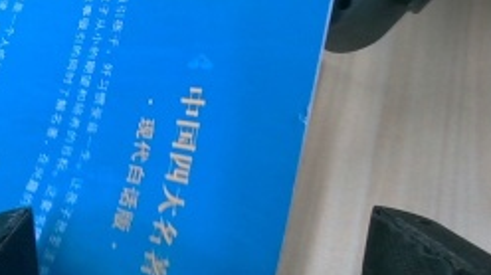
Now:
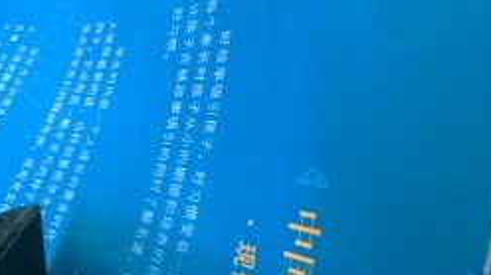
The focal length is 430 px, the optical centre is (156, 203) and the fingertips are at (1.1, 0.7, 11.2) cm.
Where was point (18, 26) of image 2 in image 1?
out of view
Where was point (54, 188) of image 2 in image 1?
out of view
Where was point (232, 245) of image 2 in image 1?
[134, 121]
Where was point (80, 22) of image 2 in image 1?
out of view
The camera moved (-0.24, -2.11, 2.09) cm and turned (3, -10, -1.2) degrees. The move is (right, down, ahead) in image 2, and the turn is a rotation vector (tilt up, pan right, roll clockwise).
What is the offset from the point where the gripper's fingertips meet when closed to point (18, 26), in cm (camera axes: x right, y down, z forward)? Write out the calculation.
In image 1: out of view, so can't triangulate
Depth by eye: about 14.6 cm
Right of the camera = (x - centre x) * depth / focal length = (18 - 156) * 14.6 / 430 = -4.7 cm
Down from the camera = (y - centre y) * depth / focal length = (26 - 203) * 14.6 / 430 = -6.0 cm
Offset = (right, down, depth) - fingertips = (-4.7, -6.0, 14.6) - (1.1, 0.7, 11.2) = (-5.8, -6.7, 3.4) cm
Between the fingers? no
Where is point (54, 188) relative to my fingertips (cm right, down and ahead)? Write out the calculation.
In image 1: out of view, so can't triangulate
Depth by eye: about 11.8 cm
Right of the camera = (x - centre x) * depth / focal length = (54 - 156) * 11.8 / 430 = -2.8 cm
Down from the camera = (y - centre y) * depth / focal length = (188 - 203) * 11.8 / 430 = -0.4 cm
Offset = (right, down, depth) - fingertips = (-2.8, -0.4, 11.8) - (1.1, 0.7, 11.2) = (-3.9, -1.1, 0.6) cm
Between the fingers? maybe
